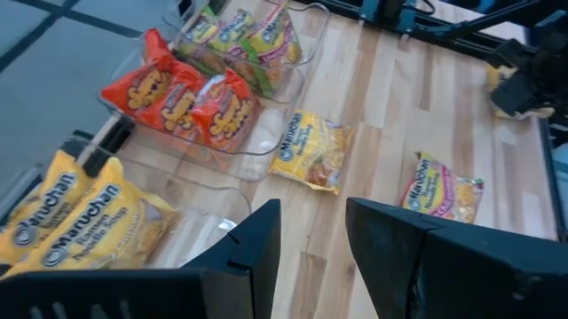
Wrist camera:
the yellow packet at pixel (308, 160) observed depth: 44.2 cm
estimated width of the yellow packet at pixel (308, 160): 9.9 cm
